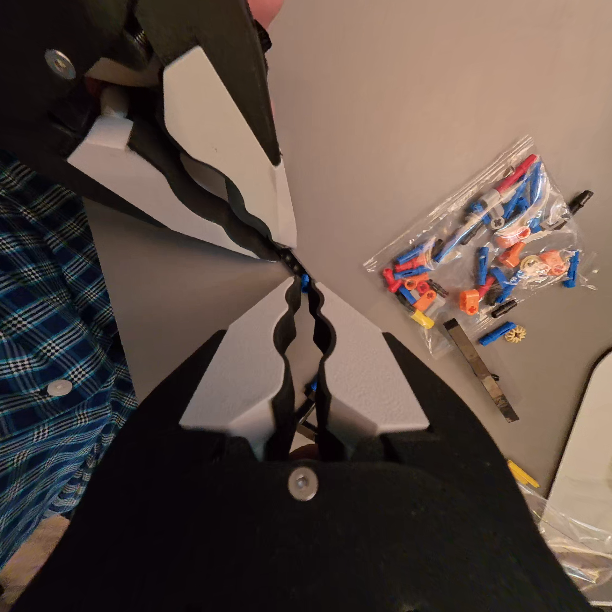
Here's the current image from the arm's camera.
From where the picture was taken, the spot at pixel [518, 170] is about 14.3 cm away.
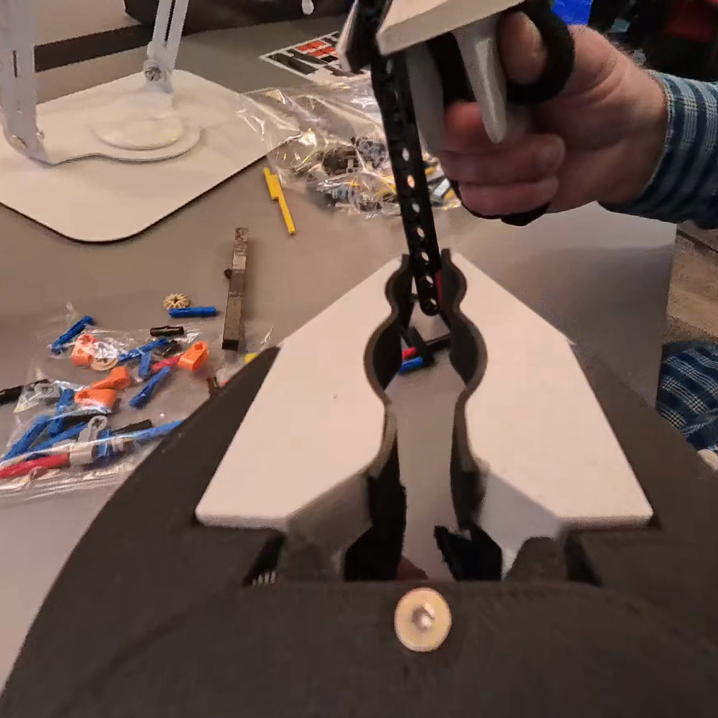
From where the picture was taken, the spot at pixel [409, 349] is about 27.5 cm away.
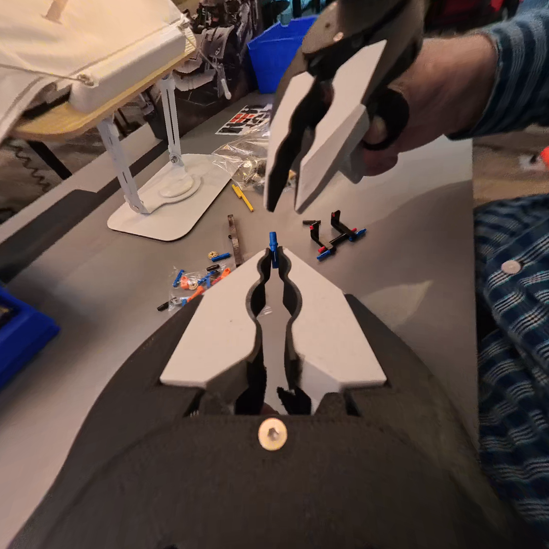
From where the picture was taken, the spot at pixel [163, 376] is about 6.5 cm away.
